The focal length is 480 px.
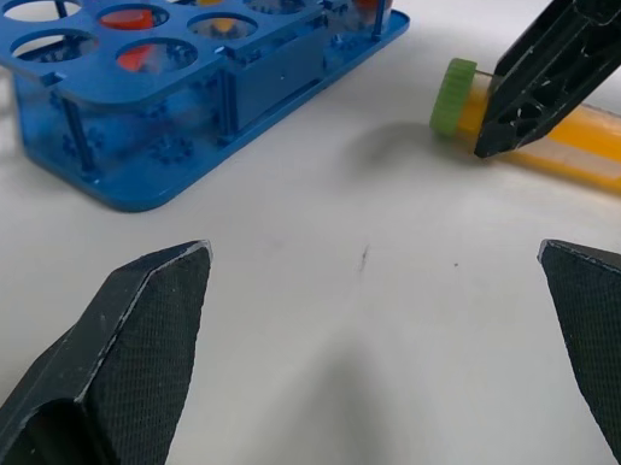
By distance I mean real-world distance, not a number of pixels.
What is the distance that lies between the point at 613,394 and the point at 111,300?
0.262ft

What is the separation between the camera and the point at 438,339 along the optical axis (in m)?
0.143

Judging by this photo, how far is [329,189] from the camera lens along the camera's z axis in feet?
0.629

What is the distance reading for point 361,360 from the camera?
0.451 feet

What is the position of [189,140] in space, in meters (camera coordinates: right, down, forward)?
(-0.050, -0.039, 0.201)

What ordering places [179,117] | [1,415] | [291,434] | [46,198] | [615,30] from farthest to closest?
[179,117] → [46,198] → [615,30] → [291,434] → [1,415]

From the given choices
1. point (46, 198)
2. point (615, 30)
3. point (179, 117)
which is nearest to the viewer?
point (615, 30)

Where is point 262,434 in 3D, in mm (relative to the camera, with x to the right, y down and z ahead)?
(-12, 50, 121)

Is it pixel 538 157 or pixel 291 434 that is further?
pixel 538 157

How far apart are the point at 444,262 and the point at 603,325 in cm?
8.8

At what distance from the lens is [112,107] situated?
0.147 m

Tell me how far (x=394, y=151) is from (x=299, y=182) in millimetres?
50

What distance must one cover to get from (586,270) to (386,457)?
6.8cm

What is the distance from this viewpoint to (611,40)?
0.152 m

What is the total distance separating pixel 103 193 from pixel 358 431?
0.120m

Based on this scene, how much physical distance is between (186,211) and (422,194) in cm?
9.3

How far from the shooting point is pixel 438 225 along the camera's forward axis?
0.588 ft

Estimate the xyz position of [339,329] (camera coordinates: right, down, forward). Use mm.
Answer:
(9, 29, 144)

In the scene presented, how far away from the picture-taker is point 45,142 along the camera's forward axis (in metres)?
0.191

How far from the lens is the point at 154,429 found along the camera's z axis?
0.073 meters

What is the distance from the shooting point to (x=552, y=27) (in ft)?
0.515

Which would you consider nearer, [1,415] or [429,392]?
[1,415]

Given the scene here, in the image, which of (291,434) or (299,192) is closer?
(291,434)
